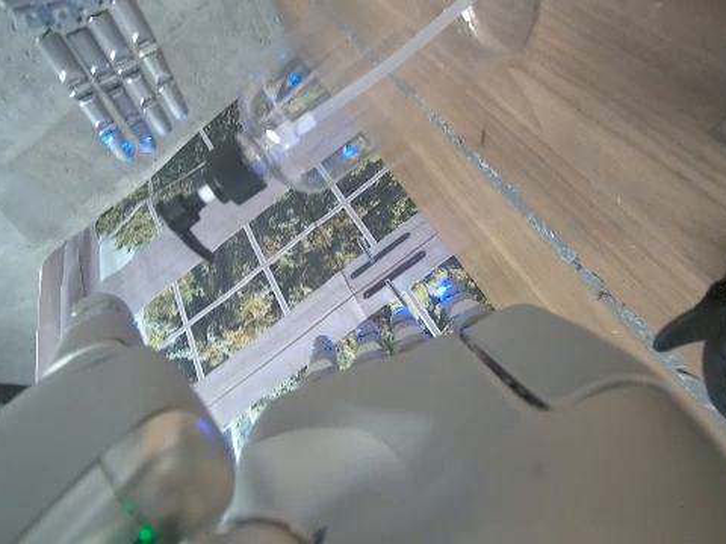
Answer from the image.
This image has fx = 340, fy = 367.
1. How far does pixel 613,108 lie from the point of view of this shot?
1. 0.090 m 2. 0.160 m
2
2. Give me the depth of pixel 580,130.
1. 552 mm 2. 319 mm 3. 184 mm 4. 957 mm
3
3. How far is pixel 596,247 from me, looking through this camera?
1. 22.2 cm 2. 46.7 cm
1
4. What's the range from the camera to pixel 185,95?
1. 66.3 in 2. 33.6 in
2
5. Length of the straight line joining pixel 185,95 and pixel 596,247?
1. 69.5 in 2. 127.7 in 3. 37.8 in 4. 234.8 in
3
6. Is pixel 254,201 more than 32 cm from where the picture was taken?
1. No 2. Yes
2
